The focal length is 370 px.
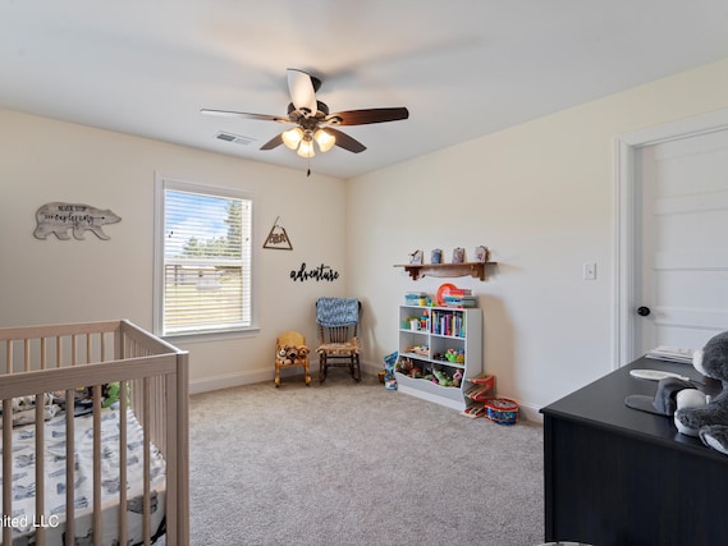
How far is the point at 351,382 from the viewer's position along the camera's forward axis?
3.86 metres

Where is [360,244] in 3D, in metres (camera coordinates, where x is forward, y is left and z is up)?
(4.41, 0.05, 0.34)

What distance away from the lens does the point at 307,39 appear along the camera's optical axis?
1847mm

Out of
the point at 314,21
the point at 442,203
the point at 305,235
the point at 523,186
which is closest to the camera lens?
the point at 314,21

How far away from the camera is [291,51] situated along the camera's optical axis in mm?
1948

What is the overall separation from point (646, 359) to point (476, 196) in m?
1.89

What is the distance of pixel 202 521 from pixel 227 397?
5.76 feet

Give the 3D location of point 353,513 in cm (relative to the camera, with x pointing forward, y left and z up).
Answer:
(175, 5, -114)

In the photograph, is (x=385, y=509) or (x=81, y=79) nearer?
(x=385, y=509)

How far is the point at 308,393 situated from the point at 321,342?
83 cm

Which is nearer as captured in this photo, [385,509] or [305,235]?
[385,509]

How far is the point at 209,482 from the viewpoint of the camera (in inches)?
78.7

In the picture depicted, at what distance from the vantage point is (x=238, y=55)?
199cm

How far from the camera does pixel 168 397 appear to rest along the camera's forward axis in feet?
4.03

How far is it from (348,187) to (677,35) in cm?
322

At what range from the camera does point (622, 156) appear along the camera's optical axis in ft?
8.01

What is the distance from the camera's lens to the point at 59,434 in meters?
1.56

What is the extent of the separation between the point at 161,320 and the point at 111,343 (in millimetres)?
419

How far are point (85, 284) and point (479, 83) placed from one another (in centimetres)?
329

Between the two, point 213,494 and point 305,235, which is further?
point 305,235

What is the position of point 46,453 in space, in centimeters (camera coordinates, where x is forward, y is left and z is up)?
(140, 122, -69)

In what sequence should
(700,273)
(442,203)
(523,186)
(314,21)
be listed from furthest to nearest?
1. (442,203)
2. (523,186)
3. (700,273)
4. (314,21)

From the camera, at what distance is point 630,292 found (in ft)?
7.98
